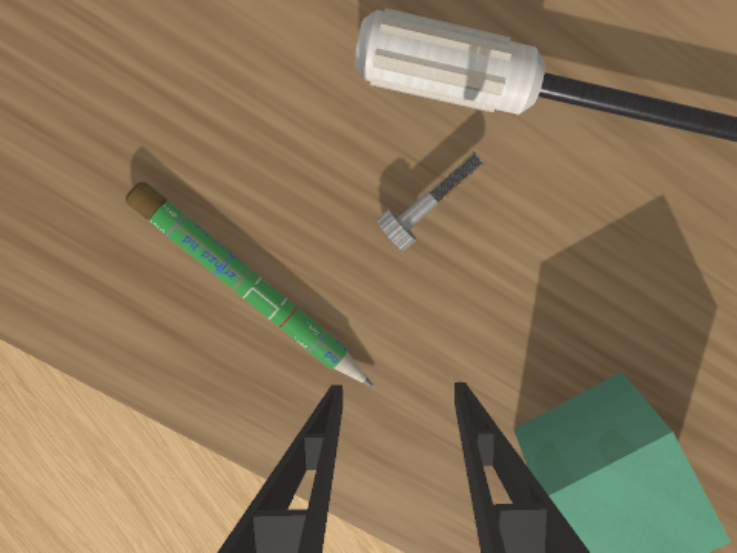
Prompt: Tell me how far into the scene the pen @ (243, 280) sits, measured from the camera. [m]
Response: About 0.190 m

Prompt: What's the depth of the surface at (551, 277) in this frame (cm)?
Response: About 19.4 cm

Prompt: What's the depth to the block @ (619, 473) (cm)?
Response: About 16.7 cm

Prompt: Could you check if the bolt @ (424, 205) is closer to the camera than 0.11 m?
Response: No

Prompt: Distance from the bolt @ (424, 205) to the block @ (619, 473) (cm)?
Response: About 8.9 cm

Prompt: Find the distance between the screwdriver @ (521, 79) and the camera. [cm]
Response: About 16.3 cm

